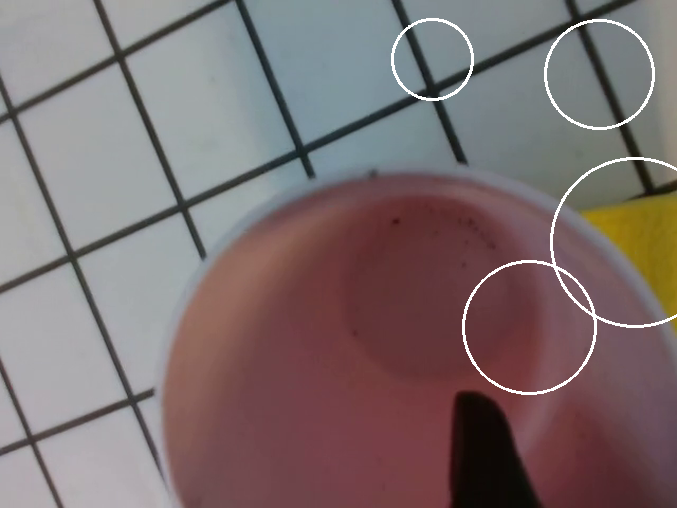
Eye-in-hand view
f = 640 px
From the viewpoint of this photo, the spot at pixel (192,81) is 11.3 inches away.
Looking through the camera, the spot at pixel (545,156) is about 10.0 inches away.
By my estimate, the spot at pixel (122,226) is 11.9 inches from the camera.
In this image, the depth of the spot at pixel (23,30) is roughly 11.9 inches.
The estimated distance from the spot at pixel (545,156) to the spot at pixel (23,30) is 9.6 inches.
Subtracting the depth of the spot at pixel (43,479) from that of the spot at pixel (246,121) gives -1.8 inches.
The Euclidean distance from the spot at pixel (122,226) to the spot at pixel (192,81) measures 2.9 inches.
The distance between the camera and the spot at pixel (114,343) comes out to 12.3 inches.
